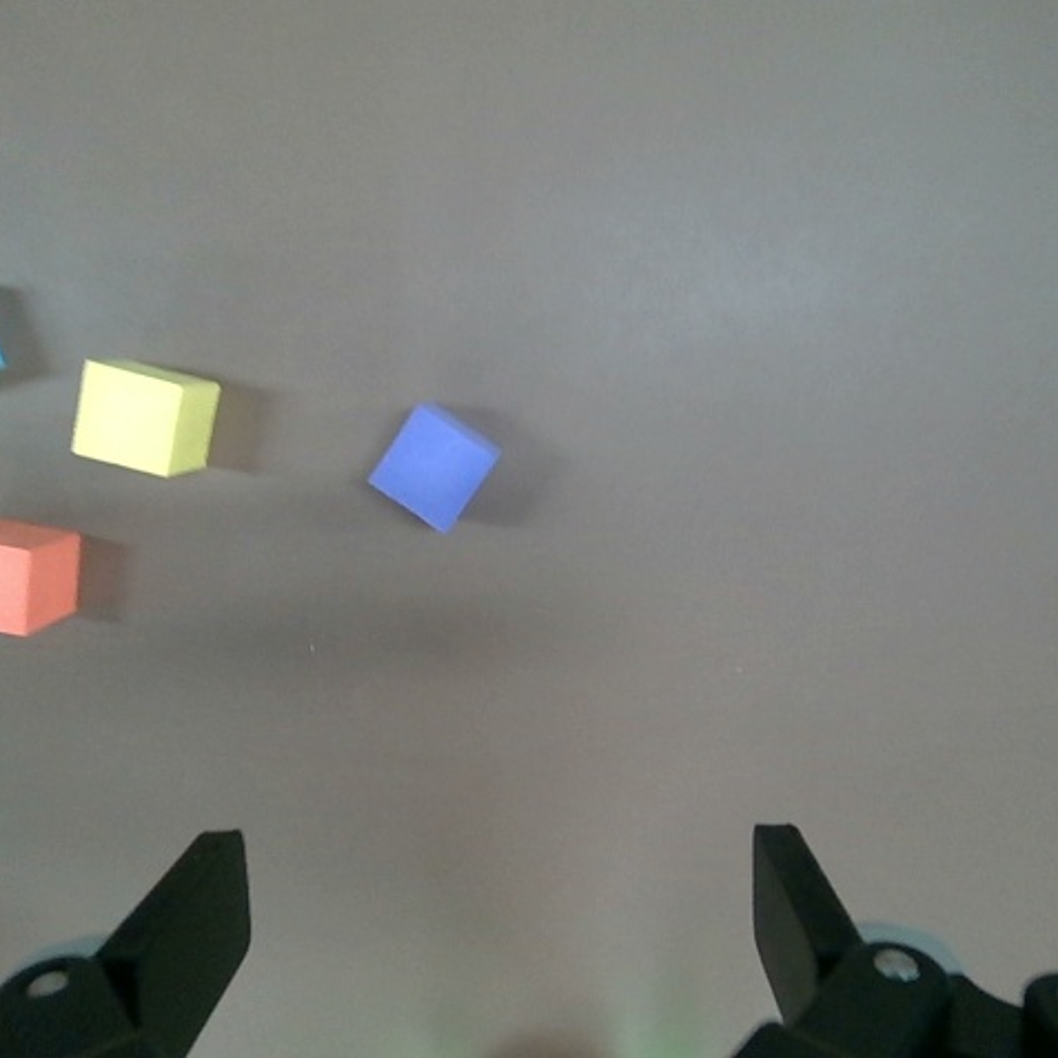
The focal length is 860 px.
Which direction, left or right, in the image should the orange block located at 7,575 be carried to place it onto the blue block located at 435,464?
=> right
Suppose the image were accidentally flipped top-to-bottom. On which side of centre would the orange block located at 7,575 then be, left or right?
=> left
